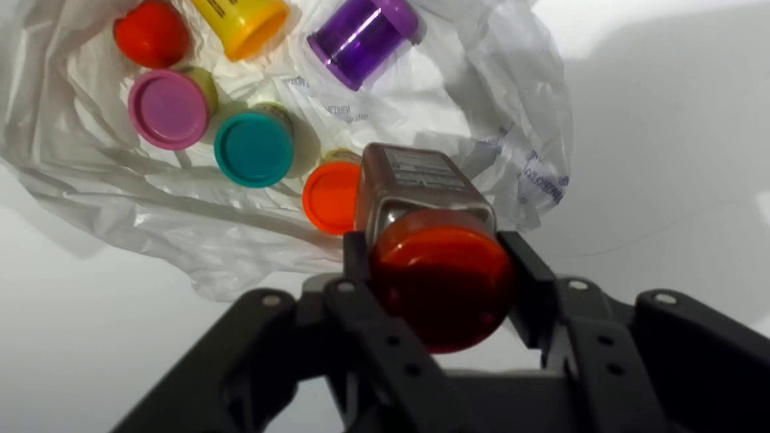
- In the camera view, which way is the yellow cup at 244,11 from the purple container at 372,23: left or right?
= left
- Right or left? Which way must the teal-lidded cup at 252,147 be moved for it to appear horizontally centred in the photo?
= right
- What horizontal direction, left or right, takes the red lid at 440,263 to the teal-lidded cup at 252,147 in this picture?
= left
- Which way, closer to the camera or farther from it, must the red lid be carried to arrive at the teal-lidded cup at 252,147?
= farther
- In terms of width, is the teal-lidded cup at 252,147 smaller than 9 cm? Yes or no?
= Yes
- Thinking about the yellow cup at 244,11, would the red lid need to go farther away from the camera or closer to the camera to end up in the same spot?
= farther
